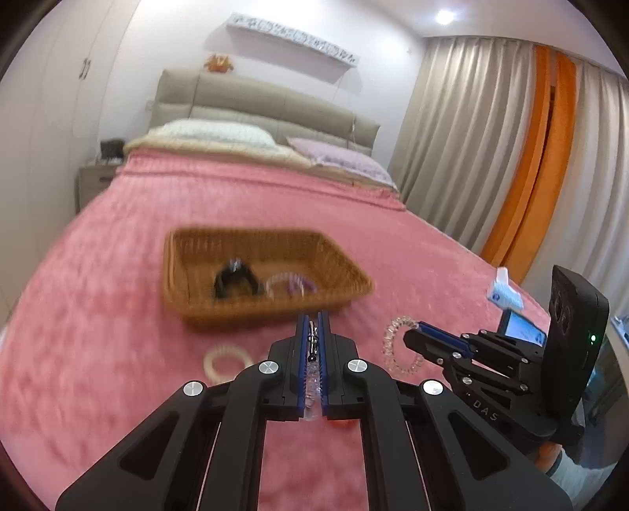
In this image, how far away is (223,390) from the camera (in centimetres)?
6.8

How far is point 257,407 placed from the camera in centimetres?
6.1

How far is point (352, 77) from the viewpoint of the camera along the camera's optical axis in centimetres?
176.5

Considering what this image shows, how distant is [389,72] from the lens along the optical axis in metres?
1.842

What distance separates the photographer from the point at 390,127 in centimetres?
221.3

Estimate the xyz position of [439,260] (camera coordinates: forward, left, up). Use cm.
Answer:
(78.9, -44.6, -0.1)

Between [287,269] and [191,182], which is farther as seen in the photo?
[191,182]

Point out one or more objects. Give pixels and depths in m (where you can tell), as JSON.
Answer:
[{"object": "pink bedspread", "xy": [118, 314], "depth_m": 0.223}, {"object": "wicker basket", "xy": [205, 302]}, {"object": "phone", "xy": [525, 328]}, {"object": "cream bracelet", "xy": [226, 363]}, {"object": "clear bead bracelet", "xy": [395, 348]}, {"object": "small white box", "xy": [503, 293], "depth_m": 0.581}]

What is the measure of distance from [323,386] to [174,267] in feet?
0.887

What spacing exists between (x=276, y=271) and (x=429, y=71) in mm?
2813

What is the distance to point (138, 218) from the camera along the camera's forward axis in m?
0.439

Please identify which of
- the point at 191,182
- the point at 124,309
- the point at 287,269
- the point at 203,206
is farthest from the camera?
the point at 191,182

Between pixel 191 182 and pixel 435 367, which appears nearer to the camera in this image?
pixel 435 367

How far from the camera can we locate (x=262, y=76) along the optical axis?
148.6 centimetres

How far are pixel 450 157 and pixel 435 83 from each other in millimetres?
908

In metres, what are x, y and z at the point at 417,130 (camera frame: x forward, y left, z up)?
(2.078, -1.057, 1.342)

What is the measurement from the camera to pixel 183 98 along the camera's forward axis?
119.9cm

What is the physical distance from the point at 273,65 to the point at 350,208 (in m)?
1.487
